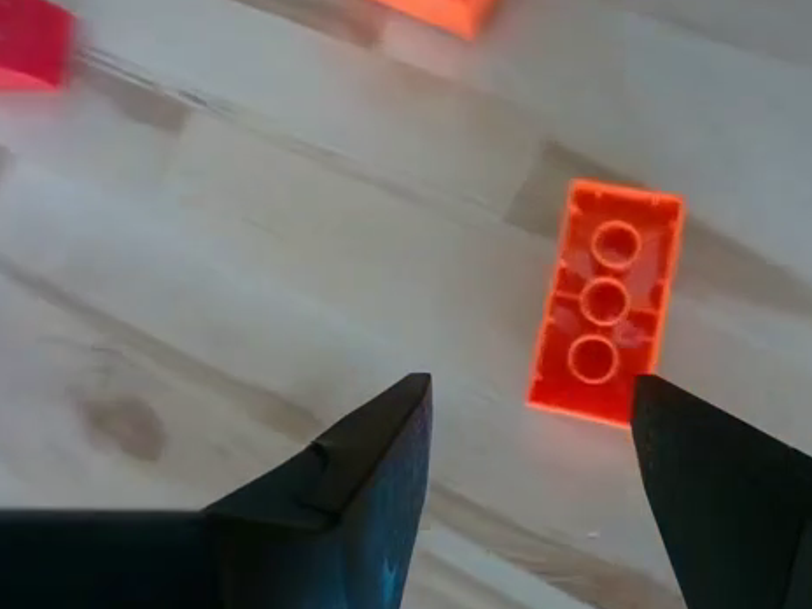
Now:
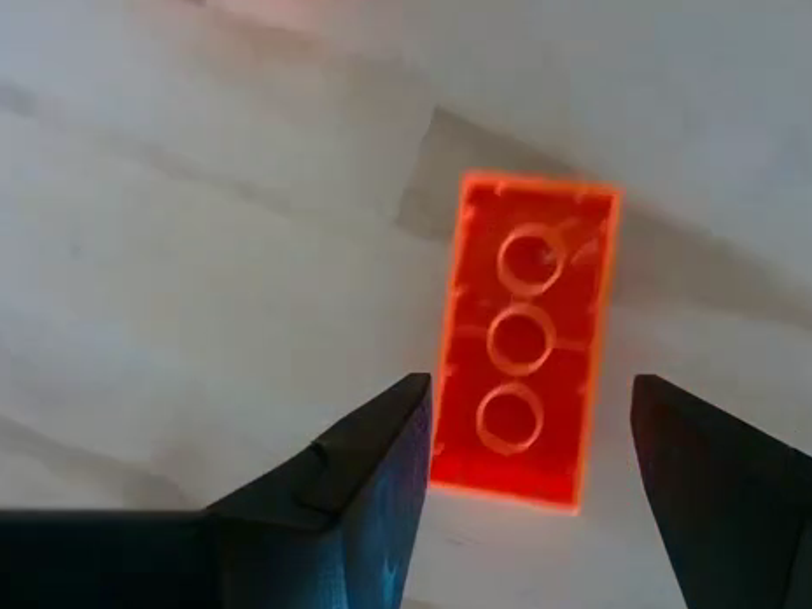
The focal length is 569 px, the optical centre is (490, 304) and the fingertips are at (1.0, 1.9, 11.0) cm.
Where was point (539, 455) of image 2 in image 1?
[614, 386]
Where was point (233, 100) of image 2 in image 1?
[386, 120]
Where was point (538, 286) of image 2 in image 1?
[620, 264]
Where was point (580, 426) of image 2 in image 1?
[647, 366]
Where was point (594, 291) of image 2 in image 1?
[662, 271]
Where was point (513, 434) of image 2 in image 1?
[596, 369]
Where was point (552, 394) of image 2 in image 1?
[626, 343]
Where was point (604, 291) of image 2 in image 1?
[670, 272]
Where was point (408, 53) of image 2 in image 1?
[524, 95]
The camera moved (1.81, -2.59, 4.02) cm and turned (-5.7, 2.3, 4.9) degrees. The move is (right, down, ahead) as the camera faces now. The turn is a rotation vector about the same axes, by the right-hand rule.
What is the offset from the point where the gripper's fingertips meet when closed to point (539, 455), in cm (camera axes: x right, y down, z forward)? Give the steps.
In image 1: (614, 386)
Lens distortion: small
Corrected for the turn = (614, 386) rotated by (5.7, -2.3, -4.9) degrees = (593, 319)
Disparity in y = 319 - 455 = -136 px
Pixels from centre = 319 - 304 = 15 px
Depth = (focal length * move down - pixels from centre * move ahead) / disparity = (569 * (-2.59) - 15 * 4.02) / (-136) = (-1473.71 - 60.3) / (-136) = -1534.01 / (-136) = 11.3 cm
Right of the camera = (x - centre x) * depth / focal length = (539 - 490) * 11.3 / 569 = 1.0 cm
Down from the camera = (y - centre y) * depth / focal length = (455 - 304) * 11.3 / 569 = 3.0 cm
From the fingertips = (right, down, depth) - fingertips = (1.0, 3.0, 11.3) - (1.0, 1.9, 11.0) = (0.0, 1.1, 0.3) cm
Would closing now pinch that exact spot? maybe
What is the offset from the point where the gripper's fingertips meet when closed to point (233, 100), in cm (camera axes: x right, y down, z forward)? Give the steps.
In image 1: (386, 120)
Lens distortion: small
Corrected for the turn = (386, 120) rotated by (5.7, -2.3, -4.9) degrees = (339, 64)
Disparity in x = 339 - 233 = 106 px
Pixels from centre = 339 - 490 = -151 px
Depth = (focal length * move right - pixels from centre * move ahead) / disparity = (569 * 1.81 - (-151) * 4.02) / 106 = (1029.89 - (-607.02)) / 106 = 1636.91 / 106 = 15.4 cm
Right of the camera = (x - centre x) * depth / focal length = (233 - 490) * 15.4 / 569 = -7.0 cm
Down from the camera = (y - centre y) * depth / focal length = (100 - 304) * 15.4 / 569 = -5.5 cm
From the fingertips = (right, down, depth) - fingertips = (-7.0, -5.5, 15.4) - (1.0, 1.9, 11.0) = (-8.0, -7.4, 4.4) cm
Would closing now pinch that exact spot? no
